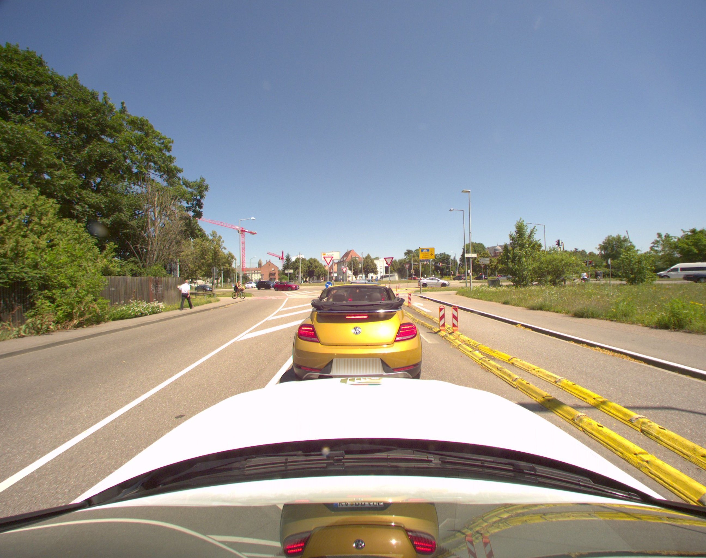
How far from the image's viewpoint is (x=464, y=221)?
32.6 metres

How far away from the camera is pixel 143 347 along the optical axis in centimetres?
662

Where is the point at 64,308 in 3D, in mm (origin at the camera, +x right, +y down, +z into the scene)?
(-10768, 1116, 9684)

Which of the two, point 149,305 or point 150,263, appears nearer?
point 149,305

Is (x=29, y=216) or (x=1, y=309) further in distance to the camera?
(x=29, y=216)

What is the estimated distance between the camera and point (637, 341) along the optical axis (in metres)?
5.50

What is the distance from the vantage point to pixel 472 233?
2084 cm

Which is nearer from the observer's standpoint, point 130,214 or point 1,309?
point 1,309

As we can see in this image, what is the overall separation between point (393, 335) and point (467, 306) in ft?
34.4

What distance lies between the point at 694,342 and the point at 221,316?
1509cm

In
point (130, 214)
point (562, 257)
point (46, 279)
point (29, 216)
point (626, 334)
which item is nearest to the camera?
point (626, 334)

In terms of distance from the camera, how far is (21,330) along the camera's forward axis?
27.2 feet

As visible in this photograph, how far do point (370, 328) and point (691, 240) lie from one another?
220 ft

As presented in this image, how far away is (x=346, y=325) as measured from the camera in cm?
350

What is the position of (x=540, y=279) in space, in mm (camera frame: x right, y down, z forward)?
(16256, 146, 23498)

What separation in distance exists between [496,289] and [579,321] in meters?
12.4

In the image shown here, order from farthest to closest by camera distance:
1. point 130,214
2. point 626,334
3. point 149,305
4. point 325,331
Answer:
point 130,214 > point 149,305 > point 626,334 > point 325,331

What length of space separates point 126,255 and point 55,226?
4.69m

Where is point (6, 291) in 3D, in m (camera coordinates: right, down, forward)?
(-11.37, 0.46, 8.54)

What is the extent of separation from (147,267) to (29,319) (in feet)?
26.8

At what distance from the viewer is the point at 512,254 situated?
24058mm

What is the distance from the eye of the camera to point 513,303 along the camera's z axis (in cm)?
1234

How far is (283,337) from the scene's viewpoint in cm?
708
